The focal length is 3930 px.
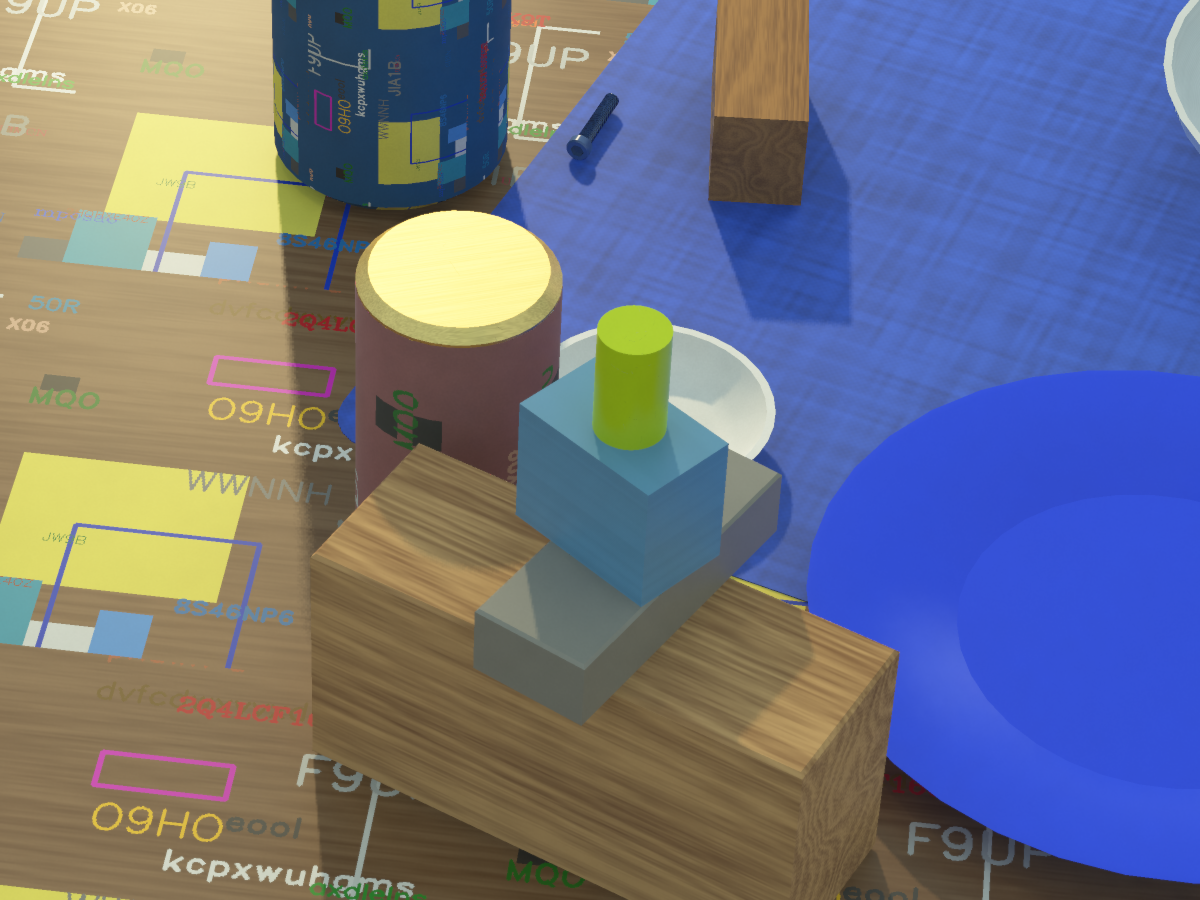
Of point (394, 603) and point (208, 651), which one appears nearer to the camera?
point (394, 603)

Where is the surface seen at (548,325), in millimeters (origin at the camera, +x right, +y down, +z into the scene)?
(-16, -39, 1243)

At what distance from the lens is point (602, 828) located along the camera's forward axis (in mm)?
1202

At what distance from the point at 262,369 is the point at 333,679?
196 mm

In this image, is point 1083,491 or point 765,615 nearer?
point 765,615

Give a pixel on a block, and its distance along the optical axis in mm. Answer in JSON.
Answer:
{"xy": [759, 101], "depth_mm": 1455}

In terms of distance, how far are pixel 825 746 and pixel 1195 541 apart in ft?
0.795

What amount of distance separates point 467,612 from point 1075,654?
0.229 metres

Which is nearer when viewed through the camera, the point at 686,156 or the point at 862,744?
the point at 862,744

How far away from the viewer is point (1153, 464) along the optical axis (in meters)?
1.363

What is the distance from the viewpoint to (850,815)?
119.9 cm

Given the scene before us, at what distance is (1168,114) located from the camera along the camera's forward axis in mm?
1525

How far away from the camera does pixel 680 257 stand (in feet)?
4.753

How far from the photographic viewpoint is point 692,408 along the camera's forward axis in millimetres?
1381

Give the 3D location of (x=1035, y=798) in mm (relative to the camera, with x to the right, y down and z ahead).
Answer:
(137, 110, 1239)

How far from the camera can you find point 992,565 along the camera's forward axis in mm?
1328

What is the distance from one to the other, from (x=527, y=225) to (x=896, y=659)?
0.336 m

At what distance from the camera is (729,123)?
1449 millimetres
